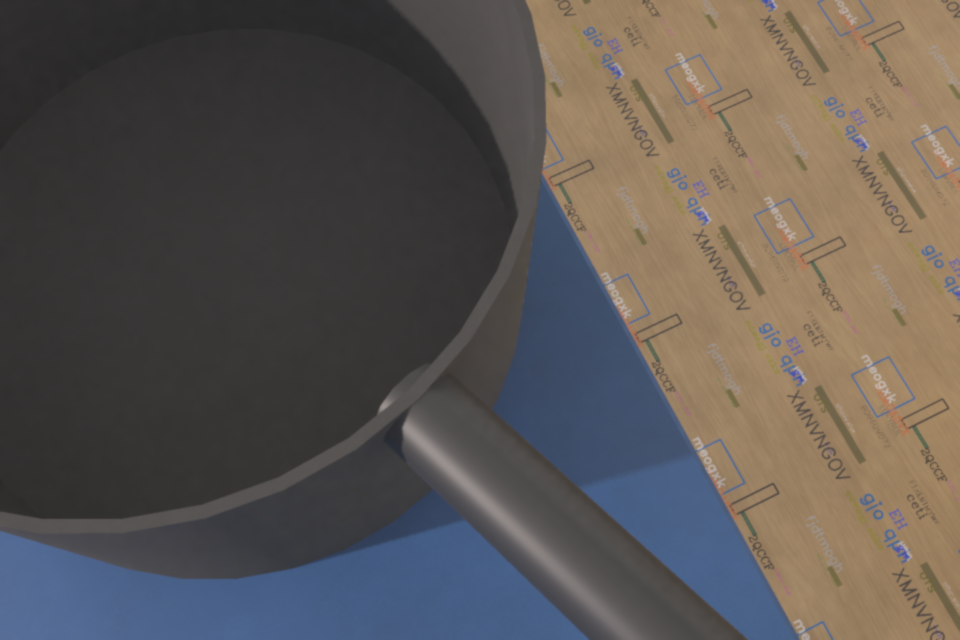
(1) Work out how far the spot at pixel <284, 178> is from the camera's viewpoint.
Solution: 39.4 centimeters or so.
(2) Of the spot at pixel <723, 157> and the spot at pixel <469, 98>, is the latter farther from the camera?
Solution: no
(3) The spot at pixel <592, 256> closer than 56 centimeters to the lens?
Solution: no
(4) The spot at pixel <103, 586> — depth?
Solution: Somewhere near 35.5 centimeters.
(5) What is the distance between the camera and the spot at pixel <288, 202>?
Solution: I'd say 39.1 centimeters.
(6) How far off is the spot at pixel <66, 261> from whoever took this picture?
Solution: 38.5 centimeters, roughly.
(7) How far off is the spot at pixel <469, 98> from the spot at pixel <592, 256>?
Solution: roughly 70.7 centimeters
